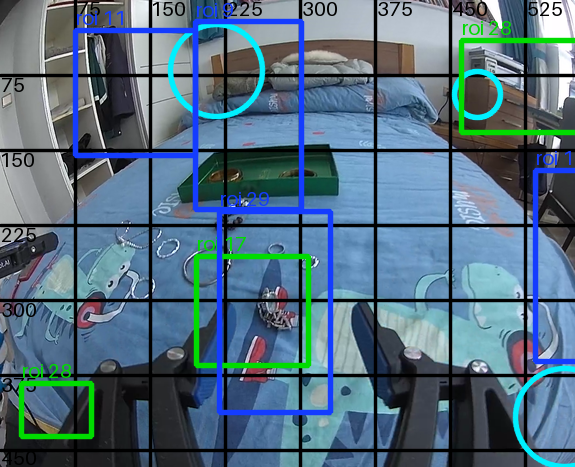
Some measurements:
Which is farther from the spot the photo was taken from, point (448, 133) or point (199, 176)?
Point (448, 133).
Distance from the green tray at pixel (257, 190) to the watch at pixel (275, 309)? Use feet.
Around 0.8 feet.
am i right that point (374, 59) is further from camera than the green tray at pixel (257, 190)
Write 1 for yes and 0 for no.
1
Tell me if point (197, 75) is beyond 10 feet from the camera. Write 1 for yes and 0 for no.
0
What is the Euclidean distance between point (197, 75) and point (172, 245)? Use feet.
Around 6.8 feet.
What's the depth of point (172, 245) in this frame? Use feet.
Around 1.1 feet.
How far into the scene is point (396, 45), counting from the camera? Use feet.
Around 4.0 feet.
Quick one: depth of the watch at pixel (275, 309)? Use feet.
Around 0.8 feet.
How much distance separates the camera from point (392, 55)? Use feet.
Around 4.2 feet.
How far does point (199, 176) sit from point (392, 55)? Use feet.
Around 5.5 feet.
